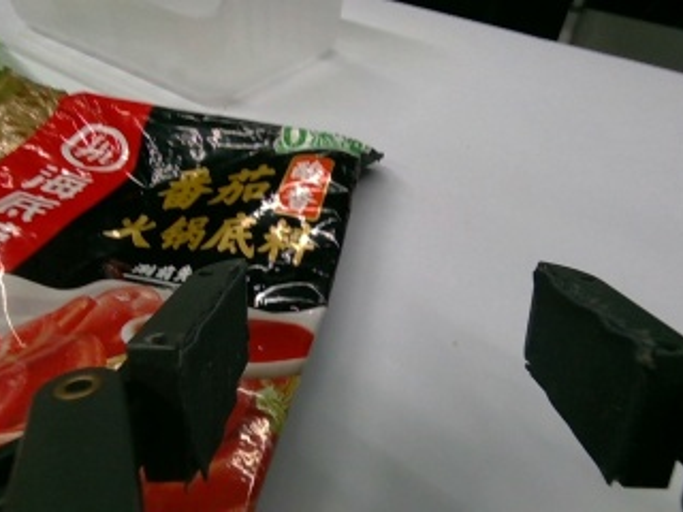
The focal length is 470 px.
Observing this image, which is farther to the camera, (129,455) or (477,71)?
(477,71)

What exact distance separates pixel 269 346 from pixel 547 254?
13.2 centimetres

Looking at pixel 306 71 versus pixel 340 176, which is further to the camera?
pixel 306 71

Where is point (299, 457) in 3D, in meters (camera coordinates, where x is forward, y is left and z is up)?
(0.135, 0.012, -0.059)

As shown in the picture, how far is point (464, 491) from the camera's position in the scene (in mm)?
129

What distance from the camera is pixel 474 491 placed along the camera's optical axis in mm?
129

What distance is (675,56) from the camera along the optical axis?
53.60 inches

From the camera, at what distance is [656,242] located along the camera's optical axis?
209mm

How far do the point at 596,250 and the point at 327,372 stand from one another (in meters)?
0.133

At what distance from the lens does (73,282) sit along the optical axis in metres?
0.146

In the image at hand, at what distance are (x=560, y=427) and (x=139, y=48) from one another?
291 mm

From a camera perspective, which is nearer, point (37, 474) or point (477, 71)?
point (37, 474)

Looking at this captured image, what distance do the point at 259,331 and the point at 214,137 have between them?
0.102 meters

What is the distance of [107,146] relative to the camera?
200mm

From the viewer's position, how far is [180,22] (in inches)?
9.51

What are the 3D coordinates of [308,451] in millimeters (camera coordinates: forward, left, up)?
(137, 10, -58)

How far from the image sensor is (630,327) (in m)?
0.070
